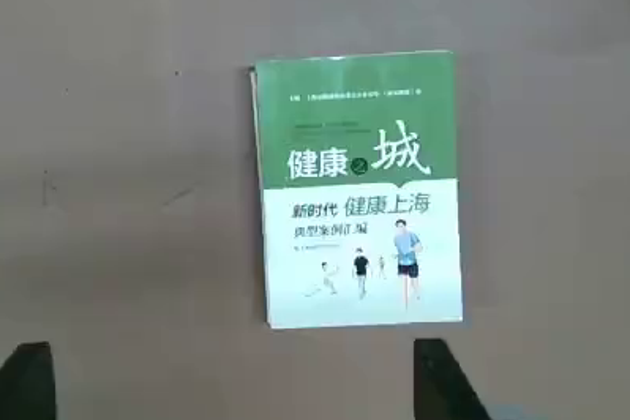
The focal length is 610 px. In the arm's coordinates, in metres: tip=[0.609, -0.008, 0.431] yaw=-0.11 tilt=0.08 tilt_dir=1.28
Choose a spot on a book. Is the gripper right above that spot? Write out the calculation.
Book: pixel (356, 130)
Where the gripper would land: (258, 173)
Offset right in the picture: about 0.086 m
Offset up in the picture: about 0.038 m
Picture right, in the arm's axes = (cos(yaw), sin(yaw)) = (cos(-0.11), sin(-0.11)) = (0.994, -0.110)
Picture up, in the arm's axes = (-sin(yaw), cos(yaw)) = (0.110, 0.994)
Move = offset right * picture right + offset up * picture up = 0.086 * (0.994, -0.110) + 0.038 * (0.110, 0.994) = (0.090, 0.028) m
New position = tip + move = (0.609, -0.008) + (0.090, 0.028) = (0.699, 0.020) m
Distance to move = sqrt(0.090^2 + 0.028^2) = 0.094 m
Lined up (within 0.02 m)? 0.094 >= 0.02, so no
